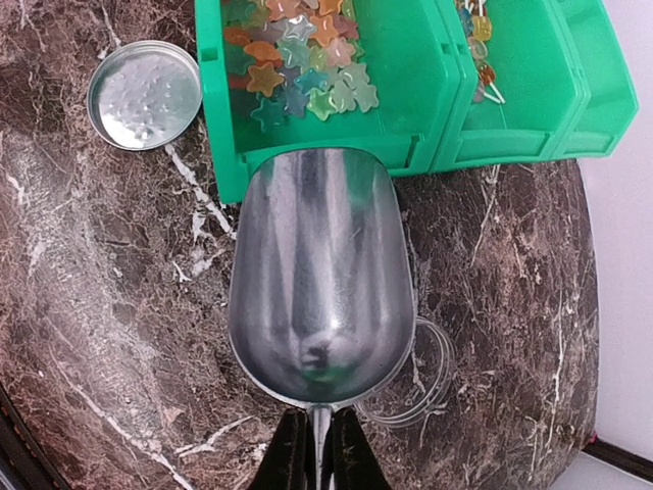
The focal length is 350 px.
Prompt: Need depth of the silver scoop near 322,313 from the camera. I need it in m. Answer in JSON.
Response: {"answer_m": 0.094}

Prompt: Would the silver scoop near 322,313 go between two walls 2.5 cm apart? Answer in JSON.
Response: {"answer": false}

